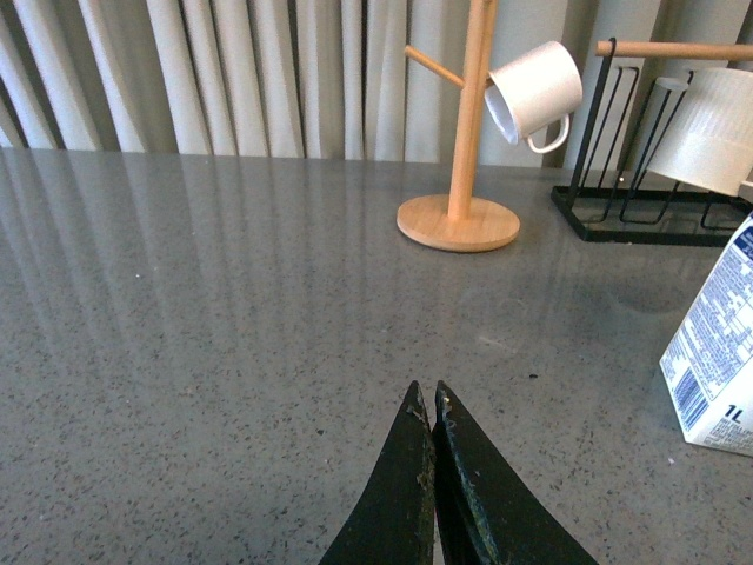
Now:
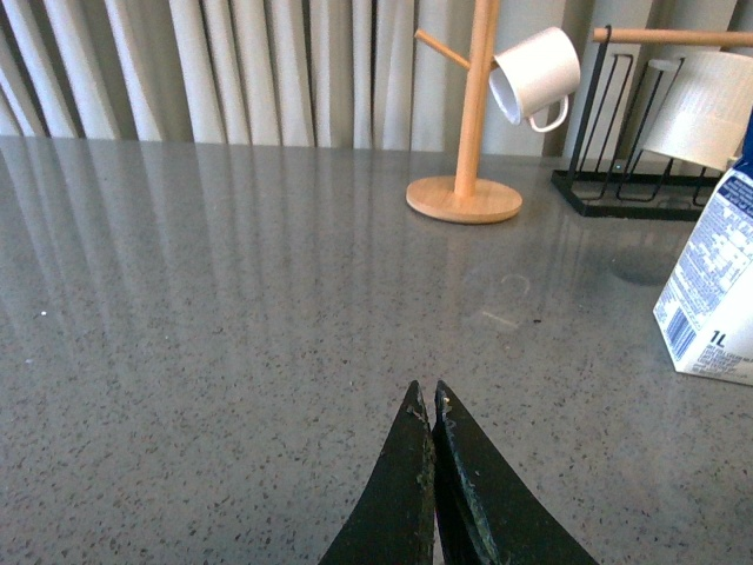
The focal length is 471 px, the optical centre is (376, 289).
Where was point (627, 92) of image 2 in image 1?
[632, 104]
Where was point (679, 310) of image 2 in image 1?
[689, 371]
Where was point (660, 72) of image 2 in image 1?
[668, 91]
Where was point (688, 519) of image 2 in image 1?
out of view
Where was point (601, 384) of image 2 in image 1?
[602, 459]
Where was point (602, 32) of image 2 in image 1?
[606, 45]
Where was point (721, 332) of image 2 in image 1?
[738, 407]
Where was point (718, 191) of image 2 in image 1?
[734, 241]
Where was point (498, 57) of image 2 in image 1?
[493, 74]
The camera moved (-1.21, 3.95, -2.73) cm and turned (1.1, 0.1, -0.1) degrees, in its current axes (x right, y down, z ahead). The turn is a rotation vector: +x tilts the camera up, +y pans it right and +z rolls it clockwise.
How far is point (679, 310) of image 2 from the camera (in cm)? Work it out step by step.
In image 1: (689, 371)
Lens distortion: small
Without the rotation = (689, 371) rotated by (-1.1, -0.1, 0.1) degrees = (689, 381)
Disparity in y = 381 - 310 = 71 px
Pixels from centre = 381 - 289 = 92 px
Depth = (focal length × move down - pixels from centre × move ahead) / disparity = (471 × 3.95 - 92 × (-2.73)) / 71 = (1860.45 - (-251.16)) / 71 = 2111.61 / 71 = 29.7 cm
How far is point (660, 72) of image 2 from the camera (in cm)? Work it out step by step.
In image 1: (668, 91)
Lens distortion: small
Without the rotation = (668, 91) rotated by (-1.1, -0.1, 0.1) degrees = (665, 102)
Disparity in y = 102 - 72 = 30 px
Pixels from centre = 102 - 289 = -187 px
Depth = (focal length × move down - pixels from centre × move ahead) / disparity = (471 × 3.95 - (-187) × (-2.73)) / 30 = (1860.45 - 510.51) / 30 = 1349.94 / 30 = 45.0 cm
